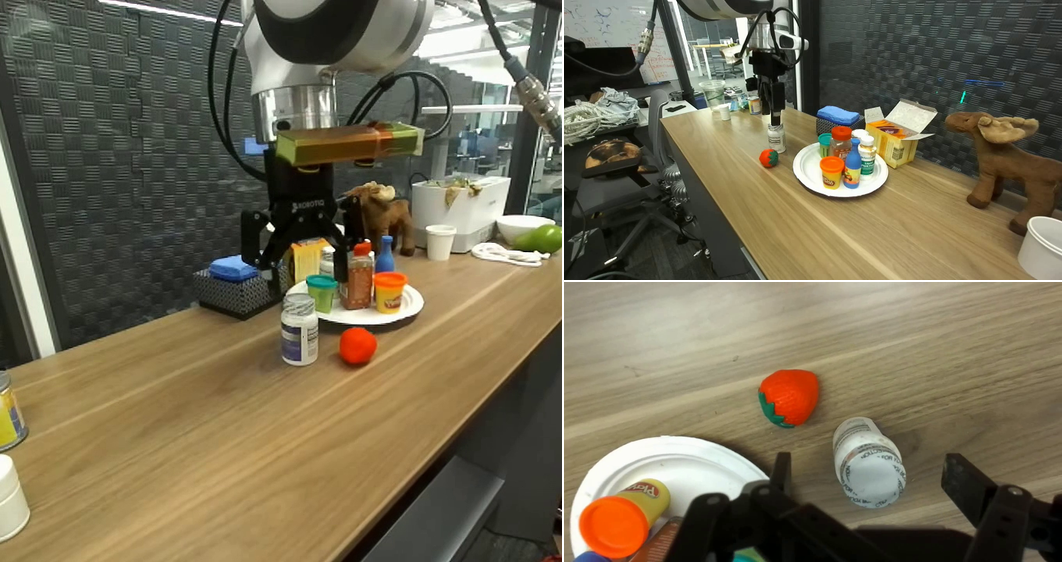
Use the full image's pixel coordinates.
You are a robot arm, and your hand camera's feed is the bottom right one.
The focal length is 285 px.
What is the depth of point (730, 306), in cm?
23.4
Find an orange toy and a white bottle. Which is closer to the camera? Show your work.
Orange toy: at (794, 395), depth ≈ 21.0 cm
White bottle: at (871, 473), depth ≈ 17.4 cm
Depths: 17.4 < 21.0
Closer: white bottle
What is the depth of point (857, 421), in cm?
23.6
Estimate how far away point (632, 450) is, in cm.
24.5
